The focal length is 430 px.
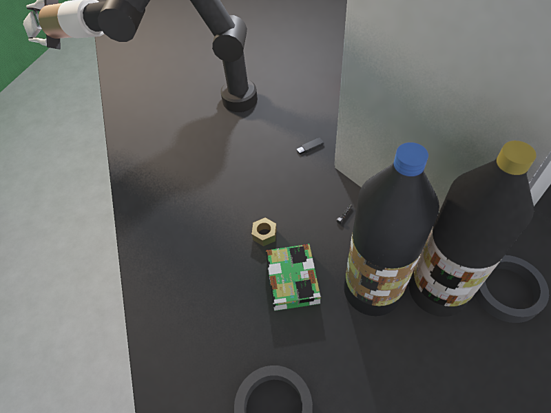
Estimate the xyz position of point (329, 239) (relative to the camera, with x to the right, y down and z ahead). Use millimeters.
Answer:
(91, 55, 727)

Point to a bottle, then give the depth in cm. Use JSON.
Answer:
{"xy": [390, 232], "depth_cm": 45.8}

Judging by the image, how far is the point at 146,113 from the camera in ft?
3.06

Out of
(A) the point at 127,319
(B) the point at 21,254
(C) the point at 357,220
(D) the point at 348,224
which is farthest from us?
(B) the point at 21,254

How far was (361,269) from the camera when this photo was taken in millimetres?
555

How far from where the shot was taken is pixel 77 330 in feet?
5.36

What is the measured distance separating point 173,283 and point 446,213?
16.90 inches

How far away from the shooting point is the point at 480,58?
1.496 ft

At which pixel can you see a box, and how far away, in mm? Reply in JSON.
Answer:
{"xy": [293, 277], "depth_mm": 659}

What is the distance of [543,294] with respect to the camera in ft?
2.05

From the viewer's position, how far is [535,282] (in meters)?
0.64

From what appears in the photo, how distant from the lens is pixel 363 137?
69.3 cm

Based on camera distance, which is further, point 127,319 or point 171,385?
point 127,319

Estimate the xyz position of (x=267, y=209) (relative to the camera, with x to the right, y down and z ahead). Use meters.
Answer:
(-0.014, 0.006, 0.770)

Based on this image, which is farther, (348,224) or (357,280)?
(348,224)

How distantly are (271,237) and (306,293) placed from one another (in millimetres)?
119

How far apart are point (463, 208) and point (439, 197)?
18.2cm

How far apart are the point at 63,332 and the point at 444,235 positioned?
5.142 feet

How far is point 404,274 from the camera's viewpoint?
543 mm

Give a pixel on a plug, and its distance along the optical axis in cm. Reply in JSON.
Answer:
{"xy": [310, 146], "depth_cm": 84.0}
